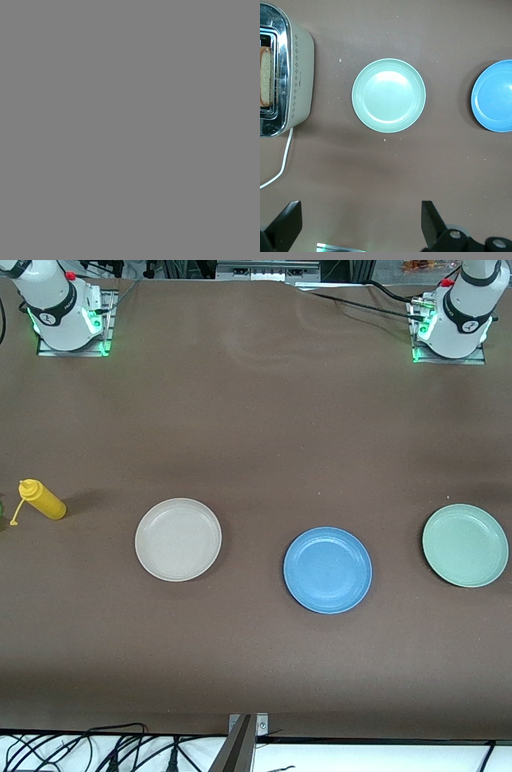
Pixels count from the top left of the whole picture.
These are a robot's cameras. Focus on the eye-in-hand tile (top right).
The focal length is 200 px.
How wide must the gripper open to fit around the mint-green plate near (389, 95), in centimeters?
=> 19.9 centimetres
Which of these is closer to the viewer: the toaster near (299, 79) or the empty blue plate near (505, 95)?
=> the toaster
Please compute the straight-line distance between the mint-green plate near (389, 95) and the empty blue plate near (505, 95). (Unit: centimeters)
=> 33.0 centimetres
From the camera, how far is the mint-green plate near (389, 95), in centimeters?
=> 56.2 centimetres
